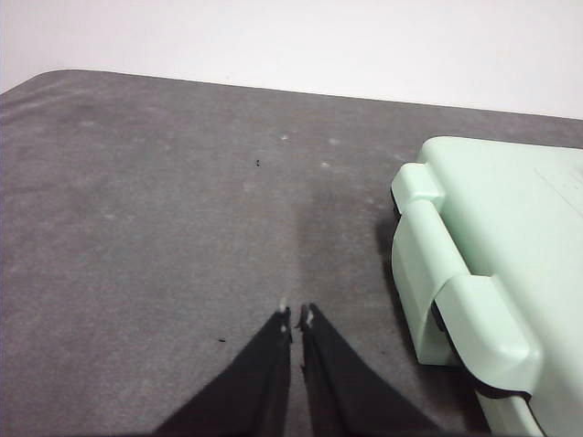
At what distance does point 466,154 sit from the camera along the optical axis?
307mm

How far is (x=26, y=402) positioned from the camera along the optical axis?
0.210 metres

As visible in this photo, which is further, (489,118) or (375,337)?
(489,118)

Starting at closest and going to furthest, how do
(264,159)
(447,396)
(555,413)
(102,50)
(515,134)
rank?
(555,413), (447,396), (264,159), (515,134), (102,50)

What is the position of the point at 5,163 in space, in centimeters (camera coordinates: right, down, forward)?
(-27.4, -5.3, 40.4)

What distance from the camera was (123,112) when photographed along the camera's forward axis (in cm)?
53.7

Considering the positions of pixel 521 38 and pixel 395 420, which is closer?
pixel 395 420

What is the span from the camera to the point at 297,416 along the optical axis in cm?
21.9

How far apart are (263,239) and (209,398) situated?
0.876 feet

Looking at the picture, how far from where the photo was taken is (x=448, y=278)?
0.697ft

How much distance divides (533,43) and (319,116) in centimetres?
36.0

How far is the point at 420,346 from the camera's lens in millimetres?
243

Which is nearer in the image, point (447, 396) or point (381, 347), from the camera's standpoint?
point (447, 396)

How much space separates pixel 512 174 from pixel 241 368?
26.4cm

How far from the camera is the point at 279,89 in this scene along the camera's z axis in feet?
2.252

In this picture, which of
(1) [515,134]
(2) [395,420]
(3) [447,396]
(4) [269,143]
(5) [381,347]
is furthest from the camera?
(1) [515,134]

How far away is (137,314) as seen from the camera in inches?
10.39

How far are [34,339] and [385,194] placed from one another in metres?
0.320

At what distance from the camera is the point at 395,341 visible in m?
0.265

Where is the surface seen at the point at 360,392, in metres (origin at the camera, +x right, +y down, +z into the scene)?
(0.013, 0.032, 0.076)

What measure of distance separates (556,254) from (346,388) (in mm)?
181

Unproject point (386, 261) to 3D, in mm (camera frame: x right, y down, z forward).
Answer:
(76, 35, 332)

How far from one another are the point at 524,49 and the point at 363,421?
2.440 ft
